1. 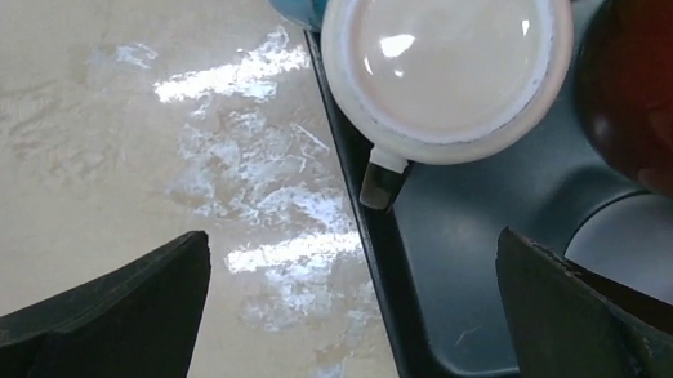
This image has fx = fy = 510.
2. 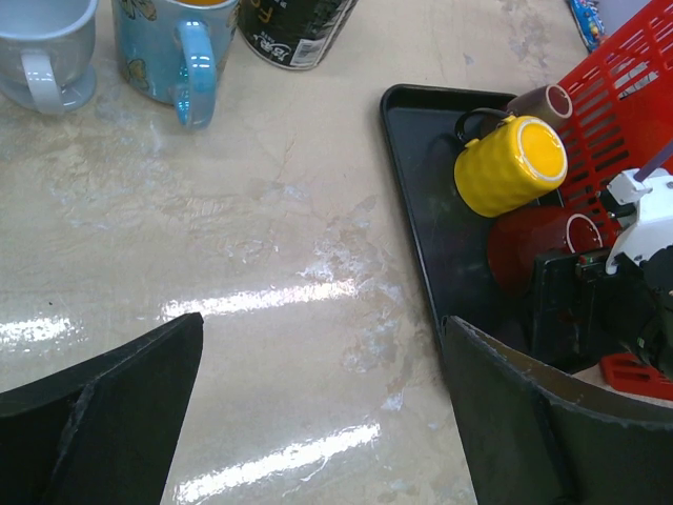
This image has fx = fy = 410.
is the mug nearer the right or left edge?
Left
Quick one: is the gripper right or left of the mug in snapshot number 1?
Left
